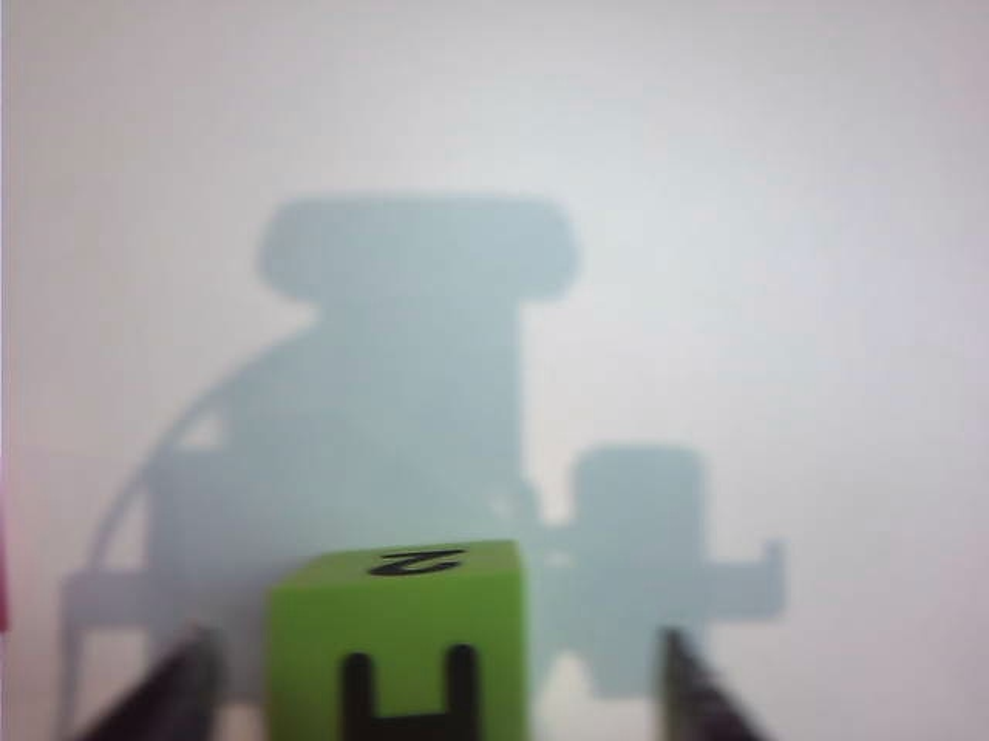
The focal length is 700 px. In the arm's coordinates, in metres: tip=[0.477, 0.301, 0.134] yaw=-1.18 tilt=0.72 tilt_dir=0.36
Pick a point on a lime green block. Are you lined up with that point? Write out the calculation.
Lime green block: at (399, 605)
Spot straight below the gripper: (453, 596)
Error right in the picture ≈ -0.011 m
Error up in the picture ≈ -0.002 m
Picture right, in the arm's axes = (cos(yaw), sin(yaw)) = (cos(-1.18), sin(-1.18)) = (0.381, -0.925)
Picture up, in the arm's axes = (-sin(yaw), cos(yaw)) = (0.925, 0.381)
Move = error right * picture right + error up * picture up = -0.011 * (0.381, -0.925) + (-0.002) * (0.925, 0.381) = (-0.006, 0.009) m
Target = tip + move = (0.477, 0.301) + (-0.006, 0.009) = (0.471, 0.310) m
Length of the move = sqrt((-0.006)^2 + 0.009^2) = 0.011 m
Lined up (within 0.02 m)? 0.011 < 0.02, so yes
